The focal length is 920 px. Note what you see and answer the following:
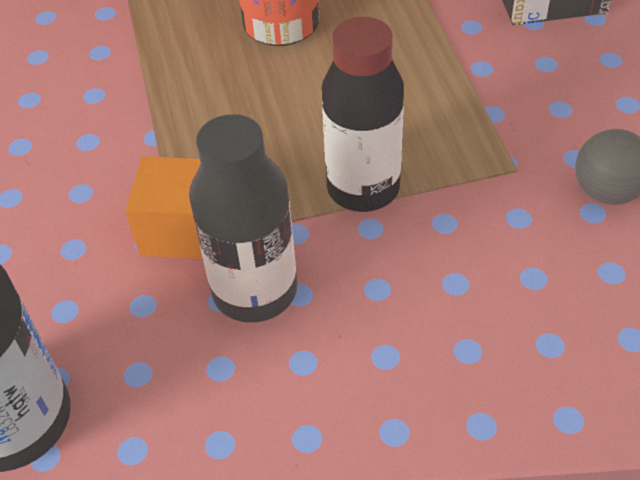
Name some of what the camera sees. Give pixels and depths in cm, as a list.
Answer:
- cube (163, 208): 48.9 cm
- ball (610, 167): 50.1 cm

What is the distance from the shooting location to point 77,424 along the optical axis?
45.9cm

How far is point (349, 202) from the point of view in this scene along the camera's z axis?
52.9 cm

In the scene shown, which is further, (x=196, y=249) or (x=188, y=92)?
(x=188, y=92)

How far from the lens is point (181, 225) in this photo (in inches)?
19.46

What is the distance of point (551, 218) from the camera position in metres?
0.527

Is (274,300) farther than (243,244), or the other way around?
(274,300)

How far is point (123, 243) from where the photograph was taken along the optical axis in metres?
0.529

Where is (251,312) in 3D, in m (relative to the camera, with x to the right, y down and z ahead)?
(-0.036, 0.038, 0.484)

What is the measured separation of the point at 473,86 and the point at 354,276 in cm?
16.9

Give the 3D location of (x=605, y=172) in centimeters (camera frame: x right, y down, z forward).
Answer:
(15.5, -3.7, 50.3)

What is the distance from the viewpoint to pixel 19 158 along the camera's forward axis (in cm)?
57.4

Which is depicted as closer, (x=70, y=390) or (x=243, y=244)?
(x=243, y=244)

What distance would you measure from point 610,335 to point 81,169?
322 millimetres

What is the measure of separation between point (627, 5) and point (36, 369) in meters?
0.464

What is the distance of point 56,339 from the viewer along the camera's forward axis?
49.0 cm

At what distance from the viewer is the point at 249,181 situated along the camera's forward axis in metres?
0.420

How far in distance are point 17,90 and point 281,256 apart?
0.851 feet
